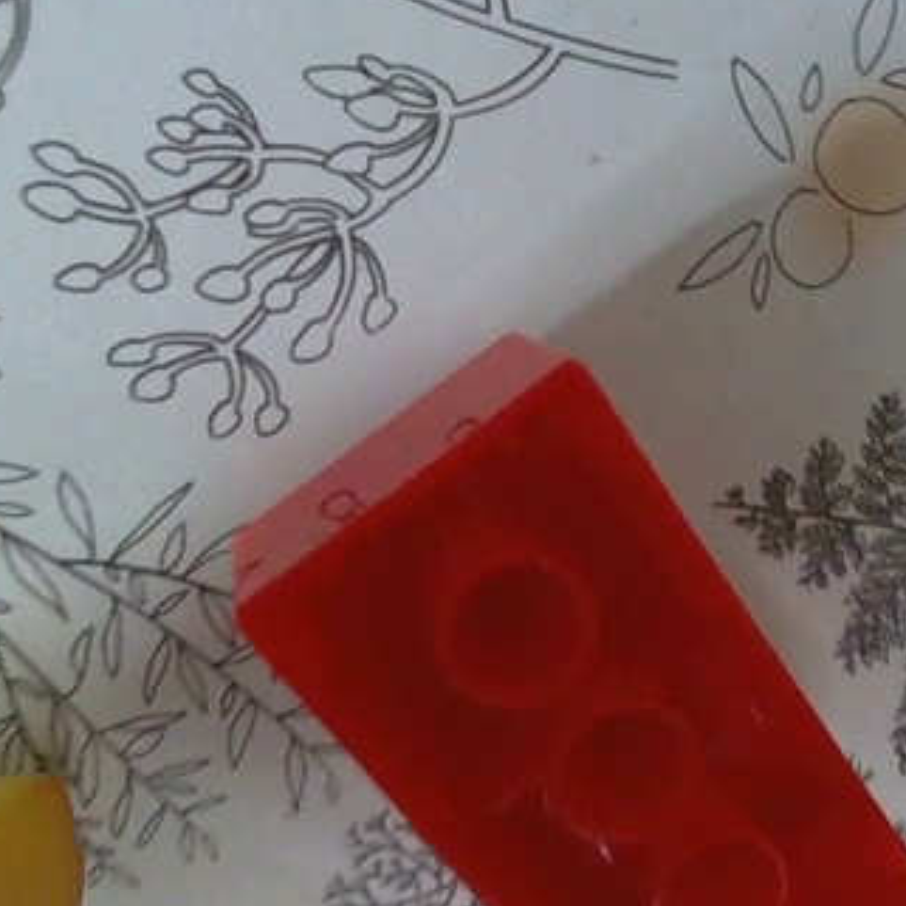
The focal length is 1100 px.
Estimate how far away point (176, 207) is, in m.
0.095
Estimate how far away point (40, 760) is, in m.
0.101
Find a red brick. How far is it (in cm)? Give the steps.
Position in the image: (594, 726)
Endpoints: (432, 848), (758, 629)
Apparent span = √((758 - 432)² + (848 - 629)²) = 393 px
True span ≈ 3.2 cm
Depth = focal length × true span / apparent span = 1100 × 3.2 / 393 = 9.0 cm
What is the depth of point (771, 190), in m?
0.107
